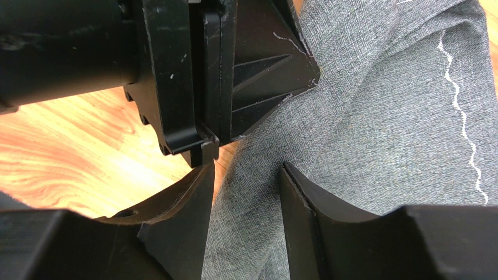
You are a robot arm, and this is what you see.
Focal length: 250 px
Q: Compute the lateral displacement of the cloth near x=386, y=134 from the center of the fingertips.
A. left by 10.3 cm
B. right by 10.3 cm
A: B
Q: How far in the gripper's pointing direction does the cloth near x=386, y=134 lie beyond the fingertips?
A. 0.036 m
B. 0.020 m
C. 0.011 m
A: A
